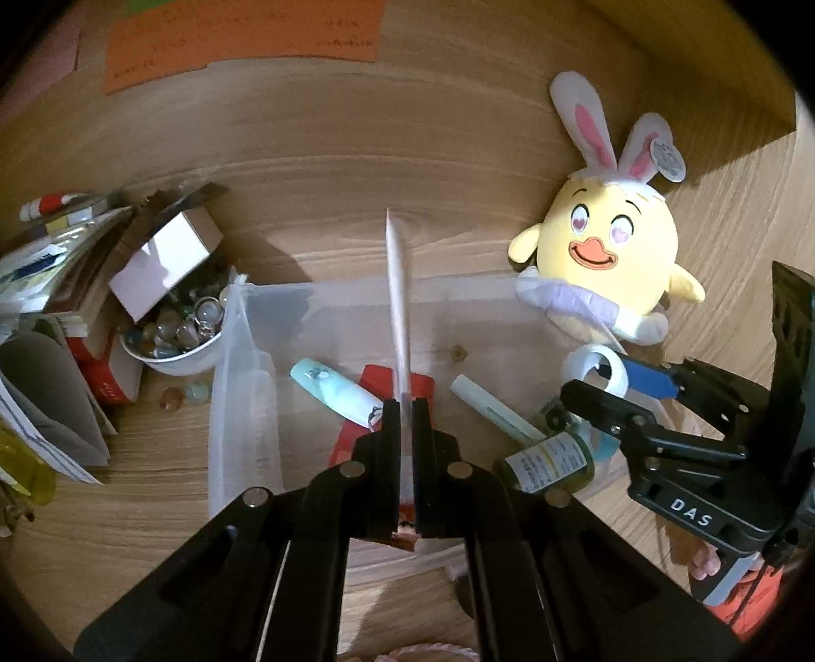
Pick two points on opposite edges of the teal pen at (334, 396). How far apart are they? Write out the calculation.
Real size ≈ 2.4 cm
Edge pixels: (327, 407), (347, 377)
Size in the image = sqrt((347 - 327)^2 + (407 - 377)^2) = 36 px
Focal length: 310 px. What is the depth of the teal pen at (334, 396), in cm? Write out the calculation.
Distance from the camera = focal length * real size / size in the image = 310 * 2.4 / 36 = 20.7 cm
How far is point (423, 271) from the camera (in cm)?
32.8
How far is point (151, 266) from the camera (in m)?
0.138
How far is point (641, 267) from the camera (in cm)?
21.8
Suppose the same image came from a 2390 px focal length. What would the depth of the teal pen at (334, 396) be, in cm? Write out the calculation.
Distance from the camera = focal length * real size / size in the image = 2390 * 2.4 / 36 = 159.3 cm
